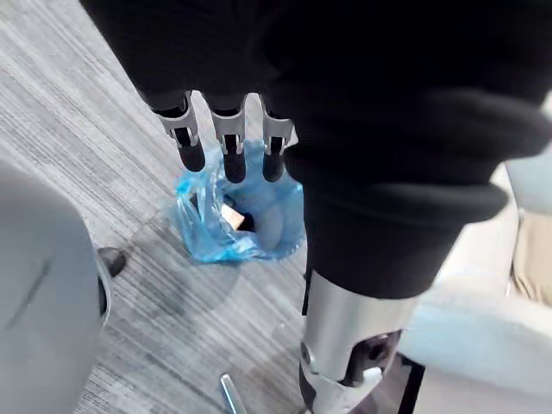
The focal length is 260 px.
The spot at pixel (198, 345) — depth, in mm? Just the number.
620
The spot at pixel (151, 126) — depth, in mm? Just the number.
625
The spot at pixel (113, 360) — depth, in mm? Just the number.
529
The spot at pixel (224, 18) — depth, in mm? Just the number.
54
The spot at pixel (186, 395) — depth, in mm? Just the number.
591
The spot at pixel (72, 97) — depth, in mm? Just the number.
550
